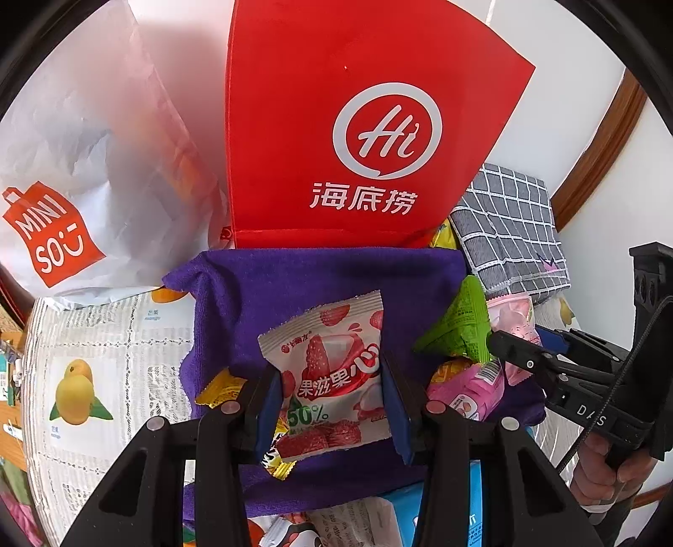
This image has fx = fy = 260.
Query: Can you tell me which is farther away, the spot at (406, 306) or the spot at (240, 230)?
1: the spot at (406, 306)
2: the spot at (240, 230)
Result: 1
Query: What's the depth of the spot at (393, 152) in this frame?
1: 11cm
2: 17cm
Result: 2
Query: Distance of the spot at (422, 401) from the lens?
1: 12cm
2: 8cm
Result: 2
